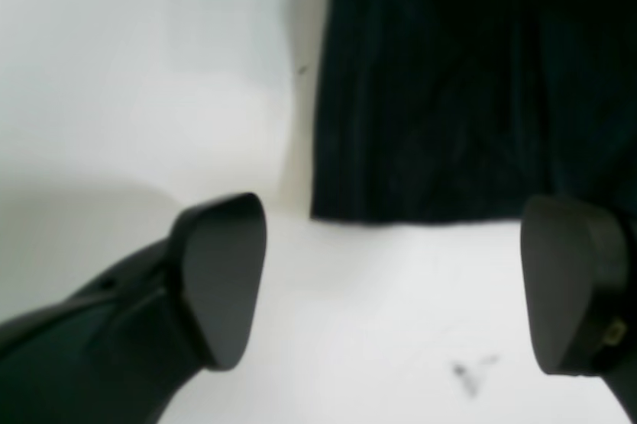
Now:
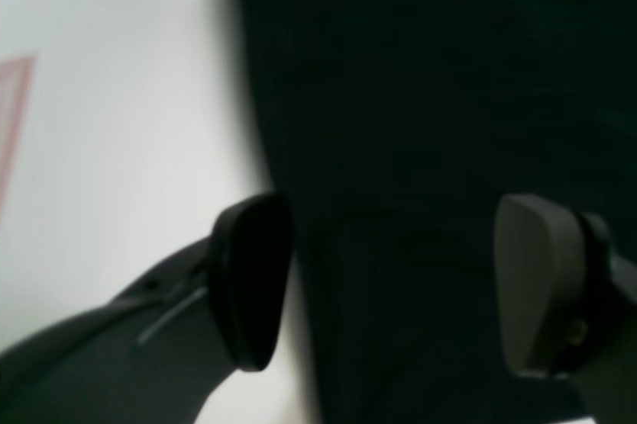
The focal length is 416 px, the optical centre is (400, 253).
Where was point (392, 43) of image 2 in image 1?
out of view
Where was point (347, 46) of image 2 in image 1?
out of view
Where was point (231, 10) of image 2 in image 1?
out of view
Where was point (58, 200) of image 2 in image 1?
out of view
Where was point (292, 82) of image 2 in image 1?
out of view
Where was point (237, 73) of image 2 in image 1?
out of view
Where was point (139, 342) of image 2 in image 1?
on the gripper
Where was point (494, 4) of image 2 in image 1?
out of view
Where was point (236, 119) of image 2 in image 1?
out of view
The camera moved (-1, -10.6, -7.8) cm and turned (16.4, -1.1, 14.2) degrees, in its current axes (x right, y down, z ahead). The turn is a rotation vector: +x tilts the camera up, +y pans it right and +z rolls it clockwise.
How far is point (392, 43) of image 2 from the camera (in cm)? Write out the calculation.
Match in image 1: out of view, so can't triangulate
Depth ~ 34.0 cm
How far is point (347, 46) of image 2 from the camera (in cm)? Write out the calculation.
Match in image 1: out of view, so can't triangulate
Depth ~ 33.8 cm
